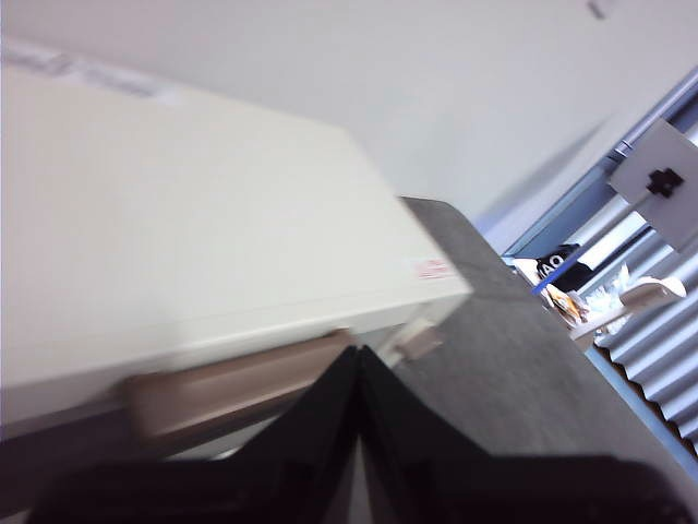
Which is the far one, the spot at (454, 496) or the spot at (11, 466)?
The spot at (11, 466)
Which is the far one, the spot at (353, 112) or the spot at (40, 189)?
The spot at (353, 112)
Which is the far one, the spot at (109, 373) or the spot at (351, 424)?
The spot at (109, 373)
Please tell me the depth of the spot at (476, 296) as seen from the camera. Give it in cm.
Around 90.8 centimeters
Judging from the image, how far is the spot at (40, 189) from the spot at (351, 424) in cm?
Around 17.8 centimeters
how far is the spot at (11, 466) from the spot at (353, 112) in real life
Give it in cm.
Around 64.2 centimeters
